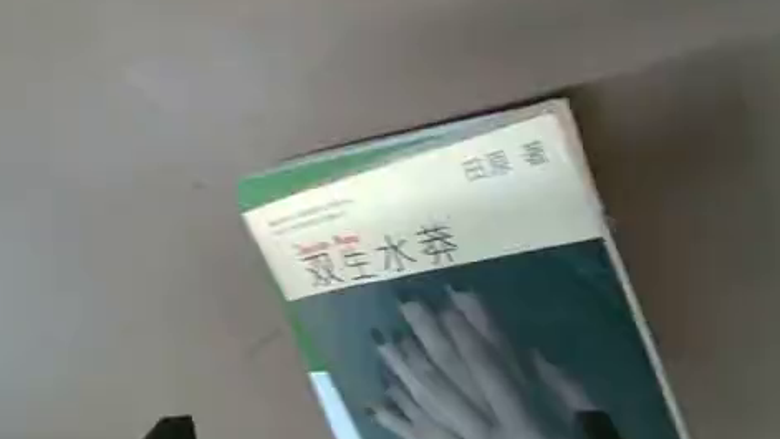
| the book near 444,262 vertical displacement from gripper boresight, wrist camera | up by 1 centimeter |
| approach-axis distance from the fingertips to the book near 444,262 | 12 centimeters |
